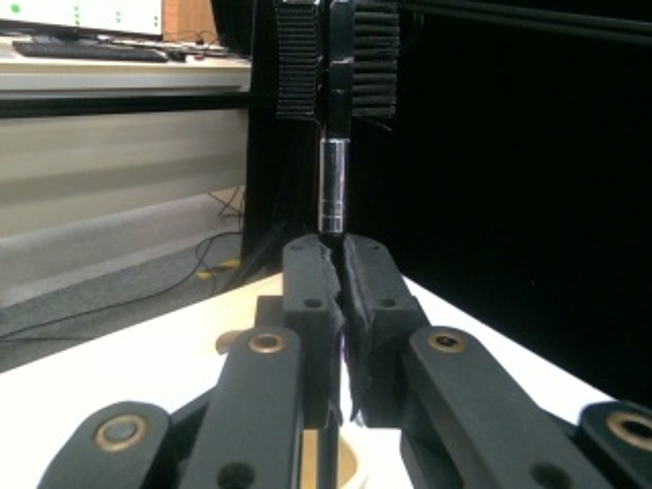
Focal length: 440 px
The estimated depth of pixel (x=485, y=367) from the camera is 6.7 centimetres.
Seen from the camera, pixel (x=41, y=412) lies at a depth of 34.1 centimetres.
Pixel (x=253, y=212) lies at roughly 147.8 centimetres from the camera.
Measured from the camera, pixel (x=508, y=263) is 100.9 centimetres away.
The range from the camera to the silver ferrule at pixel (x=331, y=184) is 10.5 centimetres.
